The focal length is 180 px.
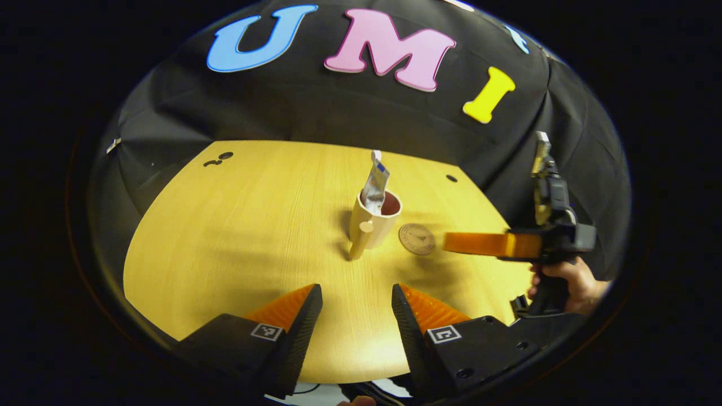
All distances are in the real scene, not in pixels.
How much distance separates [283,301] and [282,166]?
44.6 centimetres

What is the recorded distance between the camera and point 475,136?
58.5cm

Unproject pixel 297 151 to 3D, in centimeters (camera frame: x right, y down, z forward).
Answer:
(-20.6, -21.3, 54.5)

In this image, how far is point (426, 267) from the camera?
322 mm

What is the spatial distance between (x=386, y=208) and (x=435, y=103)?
46.5cm

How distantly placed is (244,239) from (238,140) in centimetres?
48.0

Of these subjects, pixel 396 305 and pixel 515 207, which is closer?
pixel 396 305

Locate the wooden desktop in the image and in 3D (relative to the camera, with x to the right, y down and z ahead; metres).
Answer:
[237, 237], at (-0.223, 0.059, 0.270)

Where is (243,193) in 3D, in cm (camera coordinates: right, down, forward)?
(-26.7, -4.0, 35.4)

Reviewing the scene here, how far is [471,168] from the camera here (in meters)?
0.75

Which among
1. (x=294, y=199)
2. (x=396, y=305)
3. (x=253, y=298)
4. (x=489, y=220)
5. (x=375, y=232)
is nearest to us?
(x=396, y=305)

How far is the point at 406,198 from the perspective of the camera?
485 mm

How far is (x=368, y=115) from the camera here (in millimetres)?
506

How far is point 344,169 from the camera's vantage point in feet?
1.70

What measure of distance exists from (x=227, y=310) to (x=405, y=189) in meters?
0.54

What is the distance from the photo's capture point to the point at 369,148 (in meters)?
0.63

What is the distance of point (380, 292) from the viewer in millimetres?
264

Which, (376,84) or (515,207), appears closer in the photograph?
(376,84)

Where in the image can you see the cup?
(373,221)
